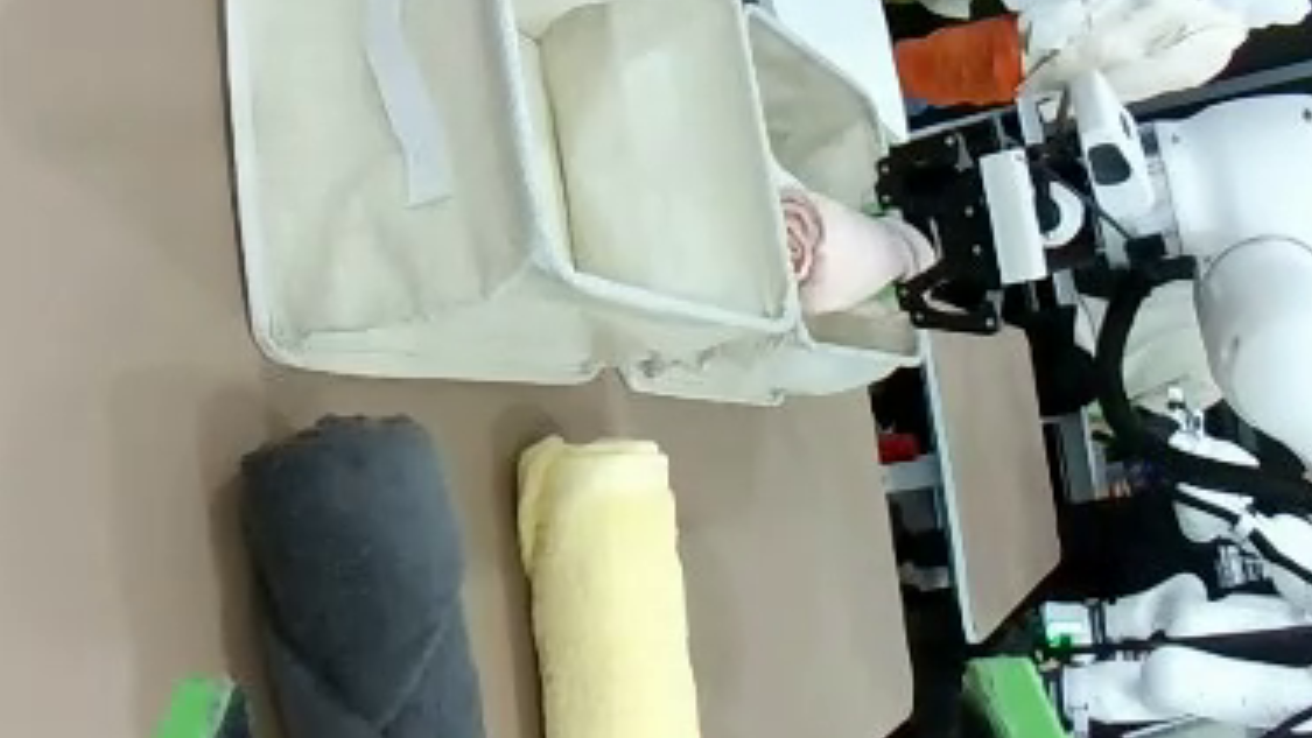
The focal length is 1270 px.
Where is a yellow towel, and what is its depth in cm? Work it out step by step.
Pixel: (603, 564)
Edge pixels: (541, 662), (688, 649)
Size in pixels = sqrt((688 - 541)**2 + (662 - 649)**2) = 148 px
Real size ~ 7.2 cm
Depth = focal length * real size / size in pixels = 1270 * 7.2 / 148 = 61.8 cm
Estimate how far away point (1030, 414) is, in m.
2.850
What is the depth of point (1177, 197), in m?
0.717
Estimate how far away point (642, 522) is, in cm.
60.5
